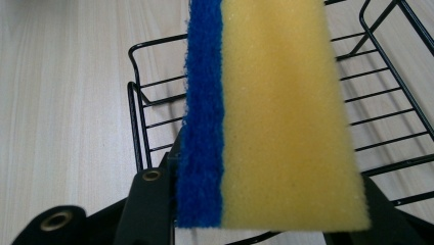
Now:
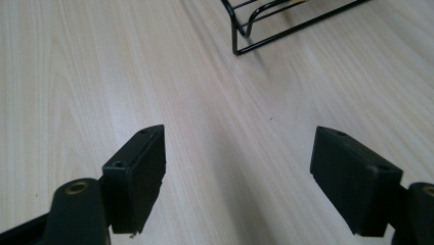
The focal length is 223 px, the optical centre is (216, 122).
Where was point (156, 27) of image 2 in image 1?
[99, 162]
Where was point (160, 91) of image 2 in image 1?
out of view
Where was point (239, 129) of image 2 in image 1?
out of view
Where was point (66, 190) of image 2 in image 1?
on the gripper
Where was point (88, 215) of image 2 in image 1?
on the gripper
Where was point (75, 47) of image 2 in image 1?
[13, 167]
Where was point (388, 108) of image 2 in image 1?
out of view
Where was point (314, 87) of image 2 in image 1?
out of view
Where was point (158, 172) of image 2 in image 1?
on the gripper
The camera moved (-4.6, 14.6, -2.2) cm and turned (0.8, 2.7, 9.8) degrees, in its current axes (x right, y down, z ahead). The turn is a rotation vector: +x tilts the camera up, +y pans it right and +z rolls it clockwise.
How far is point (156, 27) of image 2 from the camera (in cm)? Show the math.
Match in image 1: (99, 162)
Lens distortion: small
Without the rotation = (99, 162) rotated by (-0.8, -2.7, -9.8) degrees = (94, 187)
Parallax in y = 187 - 27 = 160 px
Pixels from centre = 187 - 122 = 65 px
Depth = (focal length * move down - pixels from centre * move ahead) / parallax = (223 * 14.6 - 65 * (-2.2)) / 160 = (3255.8 - (-143)) / 160 = 3398.8 / 160 = 21.2 cm
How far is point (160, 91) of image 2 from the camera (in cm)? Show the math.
Match in image 1: out of view, so can't triangulate
Estimated depth: about 18.7 cm
